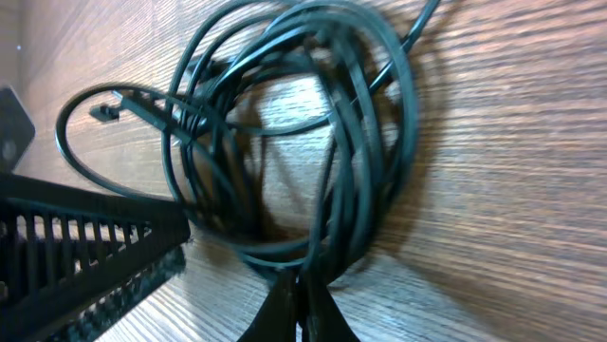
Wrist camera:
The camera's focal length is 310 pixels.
which nearer the spot at 547,155 or the spot at 344,156: spot at 547,155
the spot at 83,286 z-depth (centimeters): 10.5
lens-to-spot at 85,146 distance (centimeters): 33.2
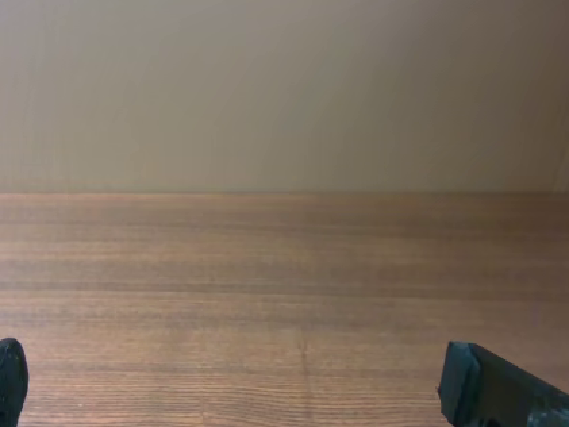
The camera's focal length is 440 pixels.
which nearer the spot at 538,262 or the spot at 468,195: spot at 538,262
the spot at 199,111 z-depth (centimeters): 56.8
lens-to-spot at 484,93 distance (centimeters): 60.3
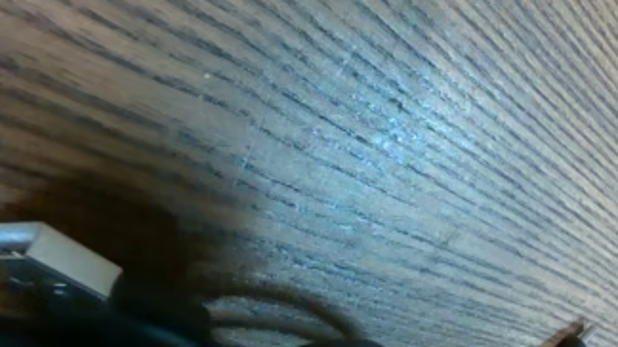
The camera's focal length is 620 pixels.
which nearer the spot at 540,334 or the spot at 229,39: spot at 229,39
the spot at 222,298 z-depth (centimeters): 10.5
lens-to-spot at 384,265 distance (centimeters): 12.2
